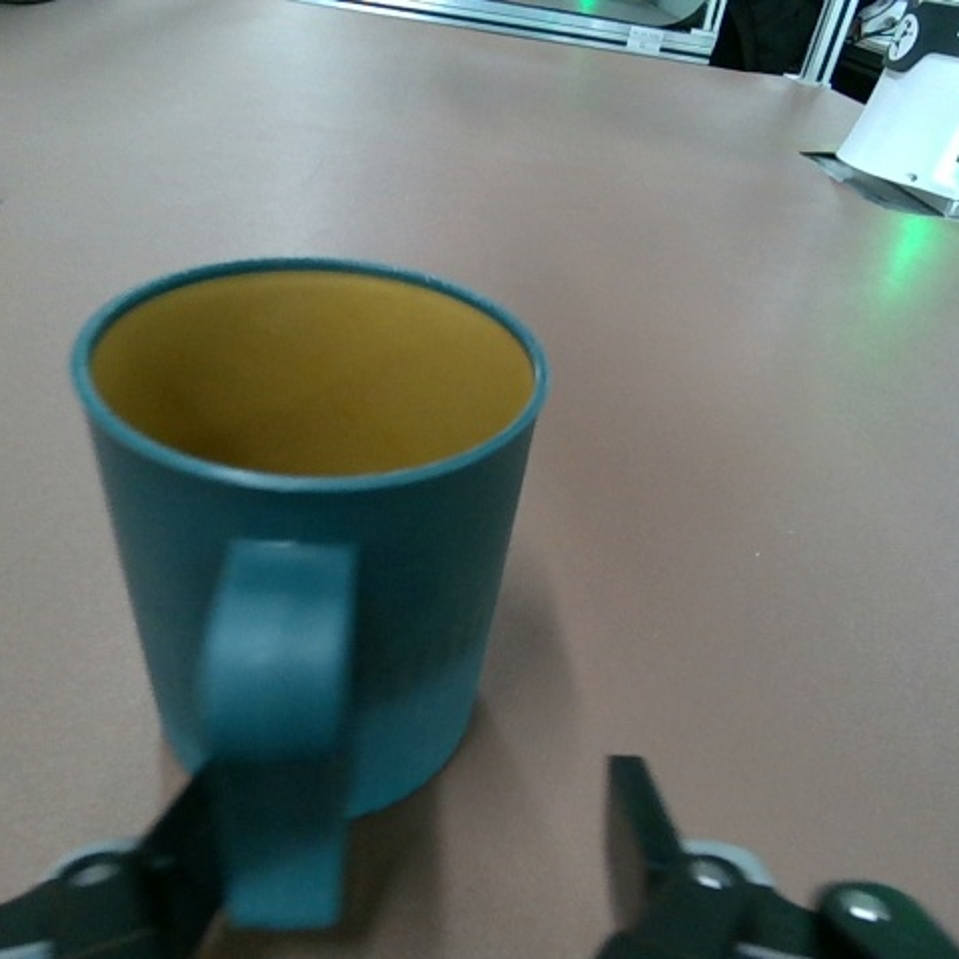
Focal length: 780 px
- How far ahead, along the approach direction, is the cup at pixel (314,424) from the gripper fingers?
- About 2.1 centimetres along the axis.
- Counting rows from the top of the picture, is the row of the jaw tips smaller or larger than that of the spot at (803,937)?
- The row number is smaller for the jaw tips.
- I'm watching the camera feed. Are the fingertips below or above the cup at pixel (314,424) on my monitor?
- In the 2D image, the fingertips are below the cup at pixel (314,424).
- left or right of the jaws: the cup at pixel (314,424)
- Left, no doubt.
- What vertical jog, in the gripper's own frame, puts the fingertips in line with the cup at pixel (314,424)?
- Shift 7.5 centimetres up.
